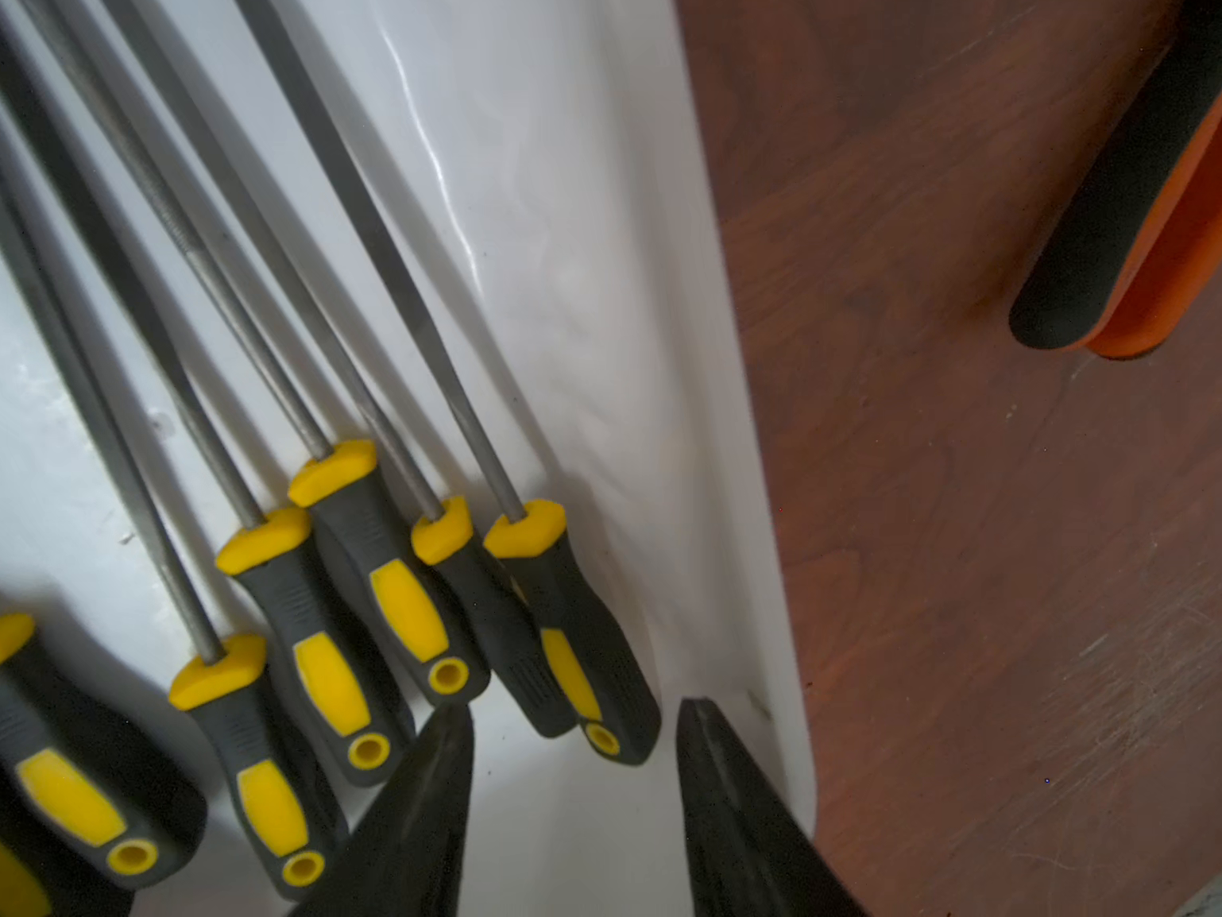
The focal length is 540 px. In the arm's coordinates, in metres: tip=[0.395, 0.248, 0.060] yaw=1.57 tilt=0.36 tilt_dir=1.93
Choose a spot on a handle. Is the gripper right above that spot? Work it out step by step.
Handle: pixel (591, 660)
Where the gripper would land: (552, 649)
Offset right in the image: about 0.008 m
Offset up in the image: about -0.003 m
Image right, in the arm's axes = (cos(yaw), sin(yaw)) = (cos(1.57), sin(1.57)) = (0.001, 1.000)
Image up, in the arm's axes = (-sin(yaw), cos(yaw)) = (-1.000, 0.001)
Move = offset right * image right + offset up * image up = 0.008 * (0.001, 1.000) + (-0.003) * (-1.000, 0.001) = (0.003, 0.008) m
Target = tip + move = (0.395, 0.248) + (0.003, 0.008) = (0.398, 0.256) m
Length of the move = sqrt(0.003^2 + 0.008^2) = 0.009 m
Lined up (within 0.02 m)? 0.009 < 0.02, so yes
